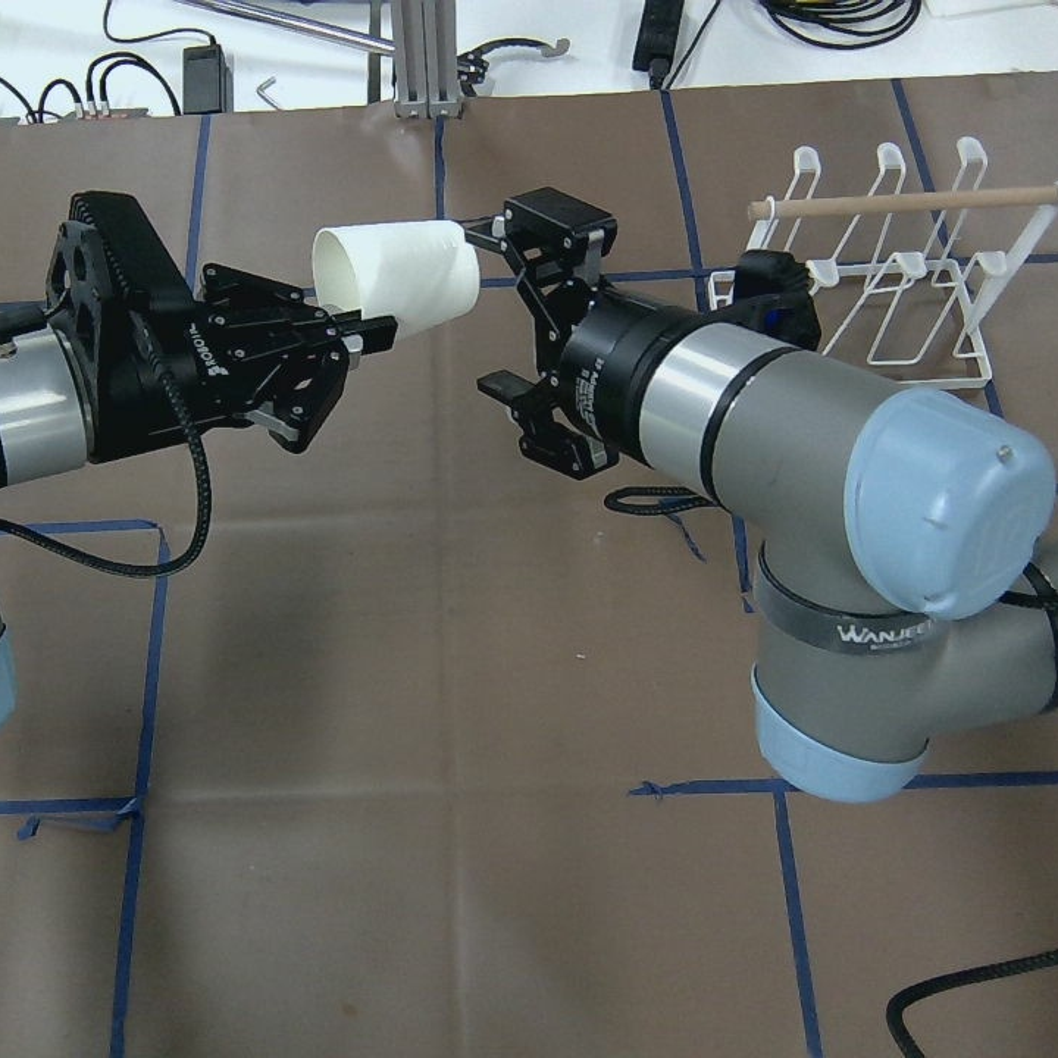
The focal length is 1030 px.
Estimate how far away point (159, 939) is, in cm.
75.6
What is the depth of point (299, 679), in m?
0.831
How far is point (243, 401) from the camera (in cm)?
52.2
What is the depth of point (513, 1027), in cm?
71.8
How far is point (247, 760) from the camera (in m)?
0.805
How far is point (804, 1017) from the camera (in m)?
0.714
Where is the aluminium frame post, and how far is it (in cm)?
(425, 31), 97.3 cm
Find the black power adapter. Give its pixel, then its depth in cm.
(207, 77), 120.3 cm
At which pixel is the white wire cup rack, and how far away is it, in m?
(952, 252), 0.923 m
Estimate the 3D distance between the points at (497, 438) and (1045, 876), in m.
0.534
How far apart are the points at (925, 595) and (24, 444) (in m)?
0.383
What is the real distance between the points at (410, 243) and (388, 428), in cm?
33.8
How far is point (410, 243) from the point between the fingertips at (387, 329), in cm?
5.1
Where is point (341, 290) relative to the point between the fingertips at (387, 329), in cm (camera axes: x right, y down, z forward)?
-3.0, -3.4, 4.7
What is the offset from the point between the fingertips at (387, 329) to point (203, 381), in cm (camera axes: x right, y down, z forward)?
-9.0, 4.1, -7.7
